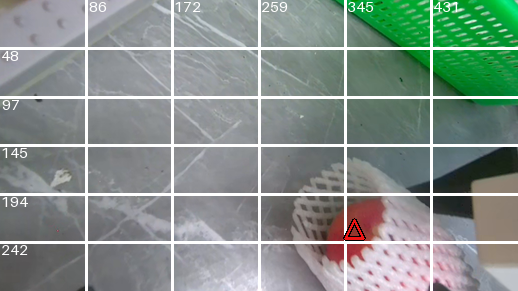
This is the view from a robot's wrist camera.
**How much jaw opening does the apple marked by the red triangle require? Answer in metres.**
0.021

